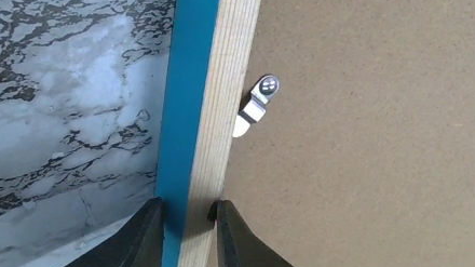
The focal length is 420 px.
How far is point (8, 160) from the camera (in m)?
0.116
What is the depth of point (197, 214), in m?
0.145
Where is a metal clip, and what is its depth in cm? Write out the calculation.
Position in the image: (266, 88)
Edges: (238, 136), (273, 74)
Span in pixels = √((273 − 238)² + (136 − 74)²) = 71 px
True span ≈ 2.7 cm
Depth = focal length × true span / span in pixels = 420 × 2.7 / 71 = 16.0 cm
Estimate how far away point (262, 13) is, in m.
0.142
